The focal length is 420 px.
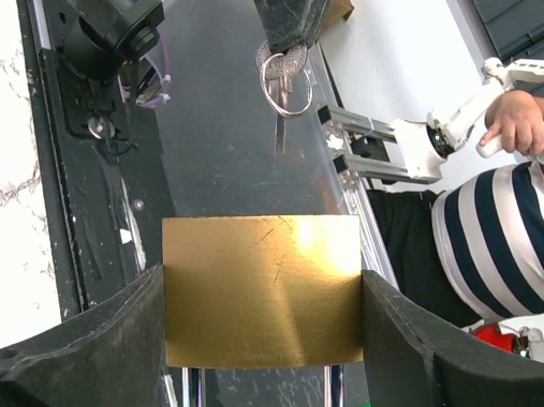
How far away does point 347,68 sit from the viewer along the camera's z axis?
2761 mm

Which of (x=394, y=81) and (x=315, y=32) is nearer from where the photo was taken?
(x=315, y=32)

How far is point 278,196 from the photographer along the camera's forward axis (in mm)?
670

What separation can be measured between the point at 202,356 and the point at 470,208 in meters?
0.911

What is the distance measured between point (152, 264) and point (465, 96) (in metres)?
2.209

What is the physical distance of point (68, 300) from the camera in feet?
1.314

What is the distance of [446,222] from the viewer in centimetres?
96.5

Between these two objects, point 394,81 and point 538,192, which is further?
point 394,81

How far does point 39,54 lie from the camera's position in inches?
19.13

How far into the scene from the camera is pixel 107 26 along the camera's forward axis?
0.418 metres

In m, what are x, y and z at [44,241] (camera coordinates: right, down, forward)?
(-0.218, 0.037, 0.406)

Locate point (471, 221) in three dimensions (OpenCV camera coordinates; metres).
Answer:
(0.439, 0.039, 0.906)

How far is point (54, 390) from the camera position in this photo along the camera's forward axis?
0.217 feet

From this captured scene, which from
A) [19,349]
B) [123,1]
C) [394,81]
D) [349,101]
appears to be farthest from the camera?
[349,101]

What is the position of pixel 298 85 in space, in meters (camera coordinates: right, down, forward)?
(0.054, -0.234, 0.844)

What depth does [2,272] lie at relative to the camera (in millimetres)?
370

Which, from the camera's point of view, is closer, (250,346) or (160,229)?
(250,346)

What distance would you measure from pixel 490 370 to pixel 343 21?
2978mm

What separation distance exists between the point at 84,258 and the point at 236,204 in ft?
0.755

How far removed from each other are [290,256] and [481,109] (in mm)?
976

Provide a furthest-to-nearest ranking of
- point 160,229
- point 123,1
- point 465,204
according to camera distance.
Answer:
1. point 465,204
2. point 160,229
3. point 123,1

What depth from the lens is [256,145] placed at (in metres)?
0.684

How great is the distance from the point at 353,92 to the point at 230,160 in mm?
2285
